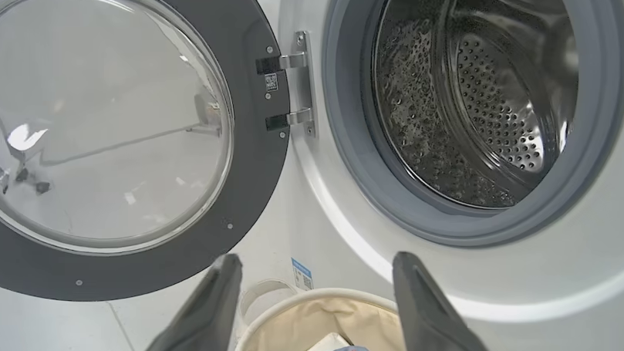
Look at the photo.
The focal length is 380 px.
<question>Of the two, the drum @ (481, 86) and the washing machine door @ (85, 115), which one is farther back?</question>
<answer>The more distant is the drum.</answer>
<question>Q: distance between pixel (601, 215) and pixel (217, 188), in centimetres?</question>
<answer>Roughly 42.5 centimetres in a straight line.</answer>
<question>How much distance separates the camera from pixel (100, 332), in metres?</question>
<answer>Looks like 0.790 metres.</answer>
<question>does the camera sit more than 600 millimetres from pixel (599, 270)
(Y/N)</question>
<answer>N</answer>
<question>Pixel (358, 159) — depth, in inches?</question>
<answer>20.7 inches.</answer>
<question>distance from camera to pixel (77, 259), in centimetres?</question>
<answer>It's 45.8 centimetres away.</answer>
